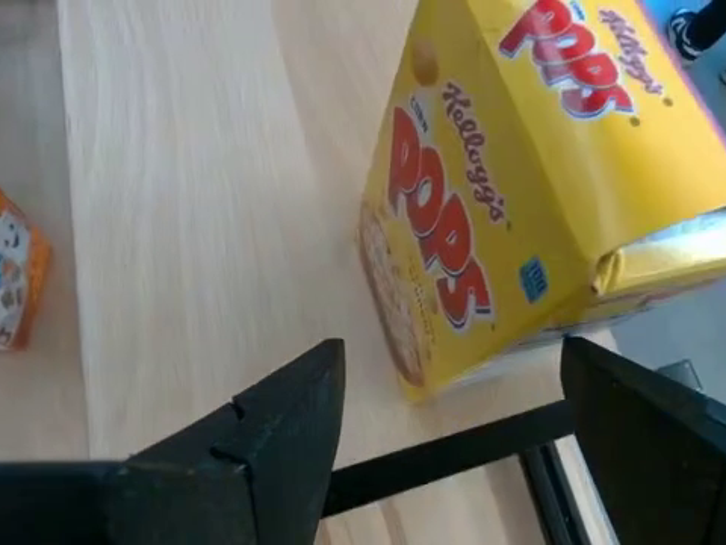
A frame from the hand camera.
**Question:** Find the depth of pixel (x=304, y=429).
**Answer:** 8.0 cm.

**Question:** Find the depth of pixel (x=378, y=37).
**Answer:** 24.2 cm.

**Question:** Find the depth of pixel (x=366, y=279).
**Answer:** 19.4 cm.

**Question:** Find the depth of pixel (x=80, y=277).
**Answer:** 18.1 cm.

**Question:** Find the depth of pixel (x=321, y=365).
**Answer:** 9.1 cm.

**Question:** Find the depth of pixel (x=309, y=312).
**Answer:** 18.6 cm.

